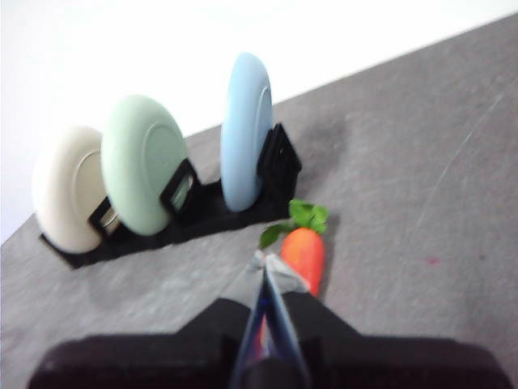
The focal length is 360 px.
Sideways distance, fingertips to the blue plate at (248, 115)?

Left by 1.7 centimeters.

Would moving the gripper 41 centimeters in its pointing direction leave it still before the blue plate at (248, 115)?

Nope.

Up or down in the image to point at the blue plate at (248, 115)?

Up.

